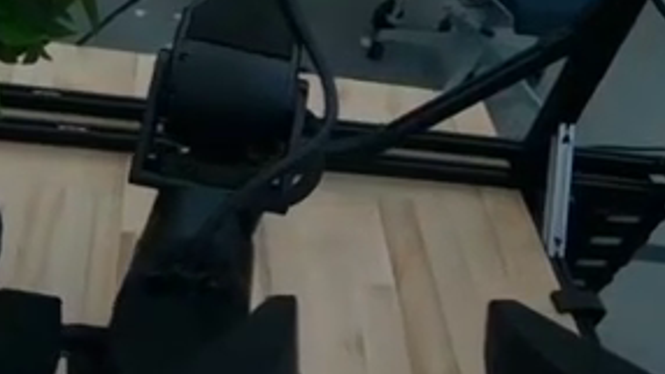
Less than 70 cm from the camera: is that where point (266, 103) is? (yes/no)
yes
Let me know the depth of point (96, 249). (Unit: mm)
approx. 724 mm
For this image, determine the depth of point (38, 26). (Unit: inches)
approx. 15.6 in
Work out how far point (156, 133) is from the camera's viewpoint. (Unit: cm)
approx. 36.7 cm
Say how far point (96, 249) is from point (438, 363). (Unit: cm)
approx. 34.8 cm
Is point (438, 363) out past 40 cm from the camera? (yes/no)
yes
